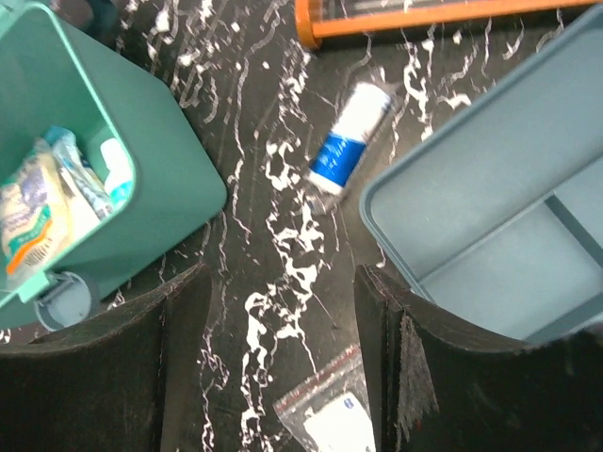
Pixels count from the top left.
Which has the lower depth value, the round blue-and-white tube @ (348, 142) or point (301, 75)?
the round blue-and-white tube @ (348, 142)
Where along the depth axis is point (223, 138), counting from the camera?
approx. 33.3 centimeters
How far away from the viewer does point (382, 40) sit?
approx. 29.1 centimeters
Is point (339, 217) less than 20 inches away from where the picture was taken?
yes
